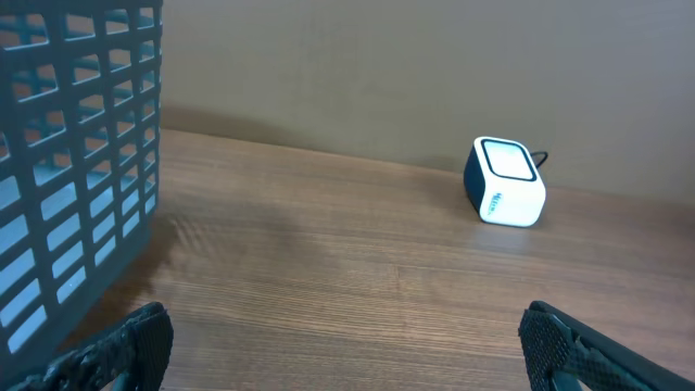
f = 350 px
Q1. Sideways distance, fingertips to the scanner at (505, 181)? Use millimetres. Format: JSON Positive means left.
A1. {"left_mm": -214}

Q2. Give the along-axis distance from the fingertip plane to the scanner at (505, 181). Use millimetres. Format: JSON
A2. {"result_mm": 369}

